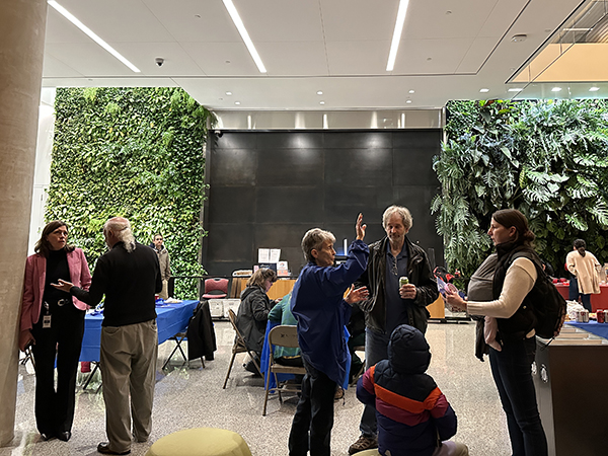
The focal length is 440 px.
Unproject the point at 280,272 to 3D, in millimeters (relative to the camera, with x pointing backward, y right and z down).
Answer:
(-9133, -499, 923)

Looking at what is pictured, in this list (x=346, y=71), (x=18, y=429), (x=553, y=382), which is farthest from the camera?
(x=346, y=71)

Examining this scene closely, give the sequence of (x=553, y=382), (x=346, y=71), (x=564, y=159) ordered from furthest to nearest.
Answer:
(x=564, y=159) → (x=346, y=71) → (x=553, y=382)

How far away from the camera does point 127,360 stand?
308 cm

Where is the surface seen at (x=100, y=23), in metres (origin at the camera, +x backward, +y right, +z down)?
(-6.57, -3.06, -3.08)

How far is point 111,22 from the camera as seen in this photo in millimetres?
6547

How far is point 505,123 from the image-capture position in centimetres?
1070

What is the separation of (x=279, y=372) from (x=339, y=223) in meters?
7.58

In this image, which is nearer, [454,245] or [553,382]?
[553,382]

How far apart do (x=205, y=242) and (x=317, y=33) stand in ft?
20.7

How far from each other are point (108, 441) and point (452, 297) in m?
2.64

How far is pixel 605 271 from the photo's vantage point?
9.07 metres

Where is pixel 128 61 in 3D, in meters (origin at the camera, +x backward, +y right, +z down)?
(-8.03, -3.24, -3.07)

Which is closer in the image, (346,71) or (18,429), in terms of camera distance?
(18,429)

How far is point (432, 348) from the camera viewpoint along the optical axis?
6.33 metres

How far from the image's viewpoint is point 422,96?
33.1 feet

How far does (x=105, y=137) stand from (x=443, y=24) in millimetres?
8691

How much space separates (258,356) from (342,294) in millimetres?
2252

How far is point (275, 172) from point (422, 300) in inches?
351

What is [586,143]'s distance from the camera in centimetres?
986

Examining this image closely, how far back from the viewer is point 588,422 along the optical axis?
2.55 m

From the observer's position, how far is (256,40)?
7.06 meters

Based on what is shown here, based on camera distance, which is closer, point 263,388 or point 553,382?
point 553,382
